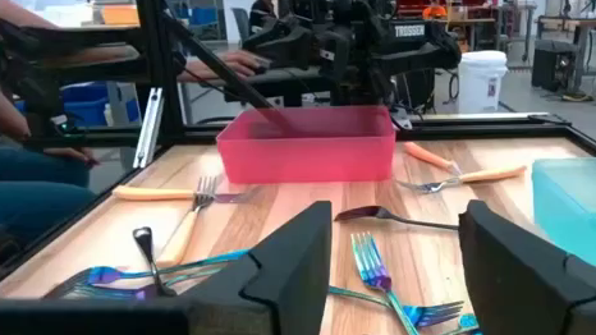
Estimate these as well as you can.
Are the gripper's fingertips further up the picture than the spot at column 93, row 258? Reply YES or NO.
YES.
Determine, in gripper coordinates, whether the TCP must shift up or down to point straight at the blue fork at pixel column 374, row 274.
Down.
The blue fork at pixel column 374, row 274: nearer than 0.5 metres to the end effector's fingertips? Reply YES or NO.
YES.
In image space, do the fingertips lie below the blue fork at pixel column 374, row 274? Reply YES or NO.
NO.
